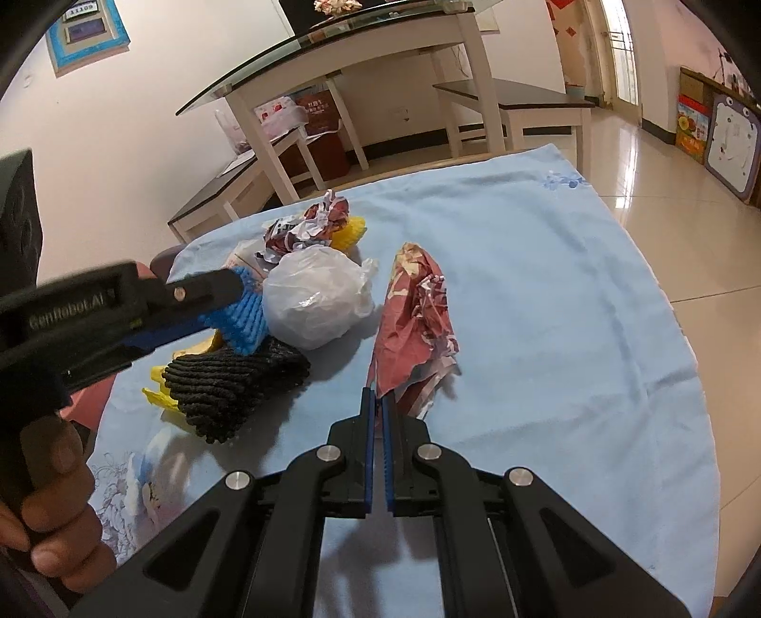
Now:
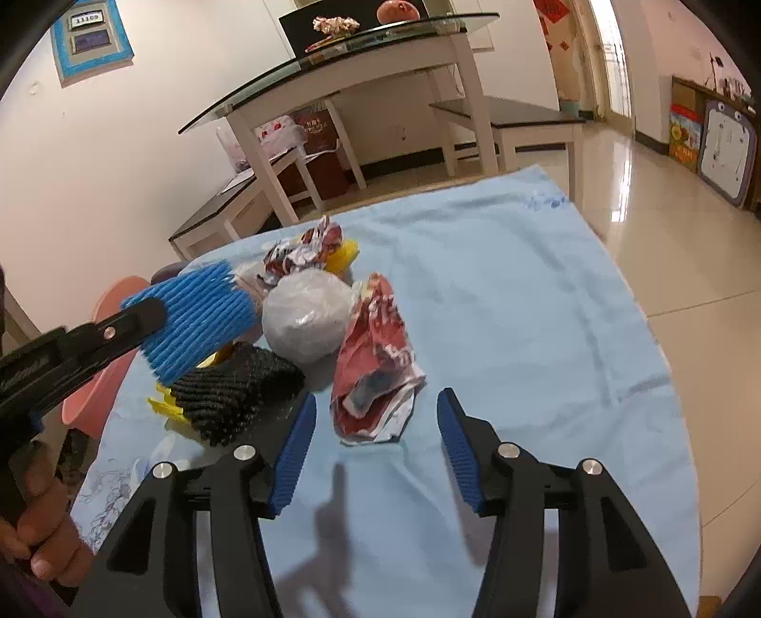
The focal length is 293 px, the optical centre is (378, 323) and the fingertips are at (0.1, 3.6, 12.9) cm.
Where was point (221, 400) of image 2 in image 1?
[218, 392]
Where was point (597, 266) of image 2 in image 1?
[620, 251]
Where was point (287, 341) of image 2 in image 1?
[290, 325]
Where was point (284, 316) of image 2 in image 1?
[287, 298]
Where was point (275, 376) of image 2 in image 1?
[278, 364]
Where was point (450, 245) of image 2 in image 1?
[463, 223]
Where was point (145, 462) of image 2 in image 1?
[141, 457]
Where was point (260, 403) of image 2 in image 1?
[260, 395]
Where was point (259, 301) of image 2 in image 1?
[259, 282]
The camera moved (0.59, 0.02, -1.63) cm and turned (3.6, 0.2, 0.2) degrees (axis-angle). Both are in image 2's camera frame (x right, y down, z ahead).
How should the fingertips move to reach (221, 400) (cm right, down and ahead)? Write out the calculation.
In image 1: (218, 392)
Lens distortion: too large to triangulate
Estimated depth ≈ 14.3 cm
Right of the camera ≈ -8.8 cm
Down from the camera ≈ 4.4 cm
From the fingertips = (right, down, depth) - fingertips = (-8.8, 4.4, 14.3) - (0.1, 3.6, 12.9) = (-8.9, 0.8, 1.4) cm
Would the fingertips close on that exact spot? no
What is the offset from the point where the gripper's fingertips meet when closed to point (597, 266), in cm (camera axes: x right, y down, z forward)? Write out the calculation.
In image 1: (620, 251)
Lens distortion: too large to triangulate
Estimated depth ≈ 16.0 cm
Right of the camera ≈ 15.3 cm
Down from the camera ≈ -3.9 cm
From the fingertips = (right, down, depth) - fingertips = (15.3, -3.9, 16.0) - (0.1, 3.6, 12.9) = (15.2, -7.5, 3.1) cm
Would the fingertips close on that exact spot? no
